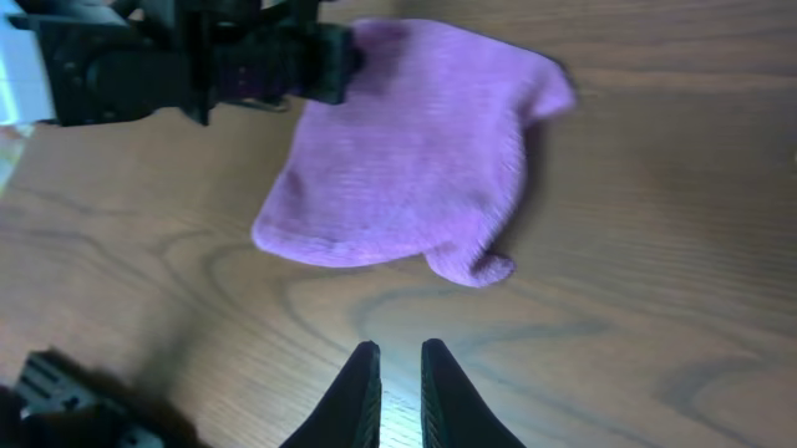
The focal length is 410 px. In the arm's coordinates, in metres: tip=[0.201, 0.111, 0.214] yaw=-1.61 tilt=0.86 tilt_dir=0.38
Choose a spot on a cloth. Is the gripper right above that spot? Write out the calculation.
Cloth: at (402, 178)
Where the gripper would land: (530, 367)
Offset right in the picture ~ -0.095 m
Offset up in the picture ~ 0.161 m
Picture right, in the arm's axes = (cos(yaw), sin(yaw)) = (cos(-1.61), sin(-1.61)) = (-0.039, -0.999)
Picture up, in the arm's axes = (-sin(yaw), cos(yaw)) = (0.999, -0.039)
Move = offset right * picture right + offset up * picture up = -0.095 * (-0.039, -0.999) + 0.161 * (0.999, -0.039) = (0.165, 0.089) m
New position = tip + move = (0.201, 0.111) + (0.165, 0.089) = (0.366, 0.200) m
Distance to move = sqrt(0.165**2 + 0.089**2) = 0.187 m
Lined up (within 0.02 m)? 0.187 >= 0.02, so no
